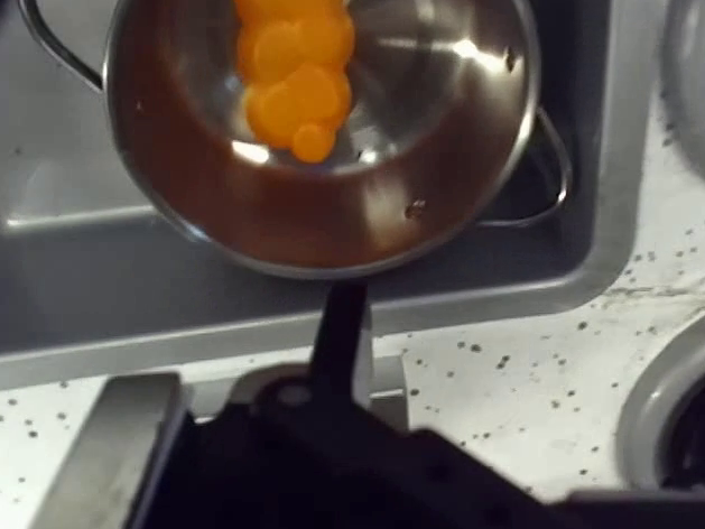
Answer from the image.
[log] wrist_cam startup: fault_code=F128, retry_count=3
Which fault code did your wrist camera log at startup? The logged fault code was F128.
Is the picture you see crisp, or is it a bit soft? It is a bit soft, with fine details slightly blurred.
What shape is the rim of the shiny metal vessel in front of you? Its rim is round.
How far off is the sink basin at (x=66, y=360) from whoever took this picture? 0.284 meters
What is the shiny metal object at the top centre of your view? A metal pot with two handles
